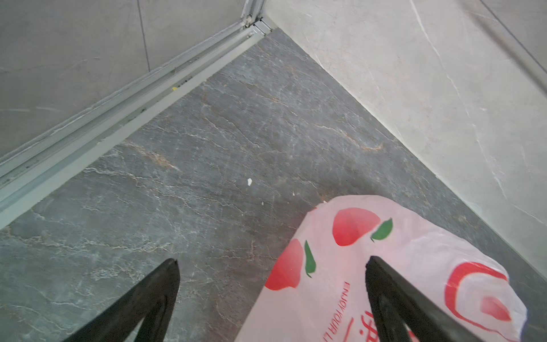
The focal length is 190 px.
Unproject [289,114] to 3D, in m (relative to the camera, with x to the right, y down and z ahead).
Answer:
(0.031, -0.083, 0.353)

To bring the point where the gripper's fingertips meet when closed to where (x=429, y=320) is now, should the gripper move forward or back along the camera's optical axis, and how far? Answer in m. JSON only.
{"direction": "back", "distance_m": 0.034}

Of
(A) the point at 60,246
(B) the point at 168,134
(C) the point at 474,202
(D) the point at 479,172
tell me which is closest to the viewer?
(A) the point at 60,246

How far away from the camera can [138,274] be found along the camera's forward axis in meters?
0.192

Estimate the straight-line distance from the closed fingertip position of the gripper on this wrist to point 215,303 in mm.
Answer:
159

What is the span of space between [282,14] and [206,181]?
40.9cm

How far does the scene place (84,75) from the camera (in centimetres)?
23.6

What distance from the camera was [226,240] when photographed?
0.235 meters

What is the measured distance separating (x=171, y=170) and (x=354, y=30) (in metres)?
0.430

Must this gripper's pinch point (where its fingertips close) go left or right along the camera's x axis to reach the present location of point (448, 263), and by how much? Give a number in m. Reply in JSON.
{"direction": "right", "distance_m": 0.154}

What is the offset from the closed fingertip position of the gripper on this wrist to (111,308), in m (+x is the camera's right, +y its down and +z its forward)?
(-0.053, -0.006, -0.031)

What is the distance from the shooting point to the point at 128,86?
303mm

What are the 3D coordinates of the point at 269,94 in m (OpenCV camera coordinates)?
(-0.006, -0.116, 0.351)

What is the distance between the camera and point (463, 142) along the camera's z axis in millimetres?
433

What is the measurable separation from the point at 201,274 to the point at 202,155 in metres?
0.135

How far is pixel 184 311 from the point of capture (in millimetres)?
196

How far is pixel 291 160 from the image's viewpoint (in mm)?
318

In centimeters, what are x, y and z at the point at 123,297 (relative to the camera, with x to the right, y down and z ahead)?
(-5.4, 4.5, 6.9)

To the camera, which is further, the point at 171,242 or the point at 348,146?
the point at 348,146

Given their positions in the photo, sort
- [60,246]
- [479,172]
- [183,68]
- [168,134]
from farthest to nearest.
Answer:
[479,172] > [183,68] > [168,134] > [60,246]

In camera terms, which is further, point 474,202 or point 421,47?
point 474,202

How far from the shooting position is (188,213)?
22.9 centimetres

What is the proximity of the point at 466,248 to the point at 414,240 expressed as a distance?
42mm

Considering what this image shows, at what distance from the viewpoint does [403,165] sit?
0.439 meters

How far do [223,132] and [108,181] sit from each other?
0.145 meters

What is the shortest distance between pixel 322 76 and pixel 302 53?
67mm
